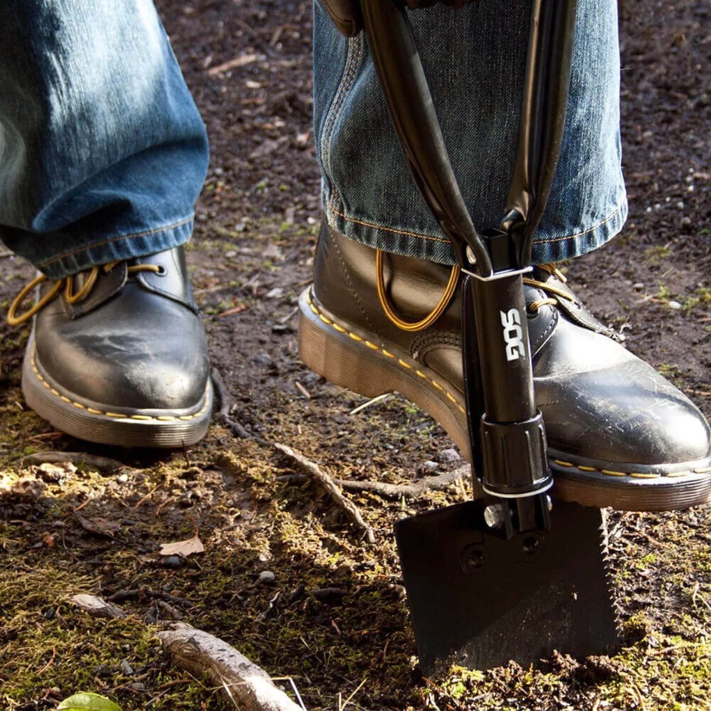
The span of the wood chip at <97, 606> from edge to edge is 1.4 cm.
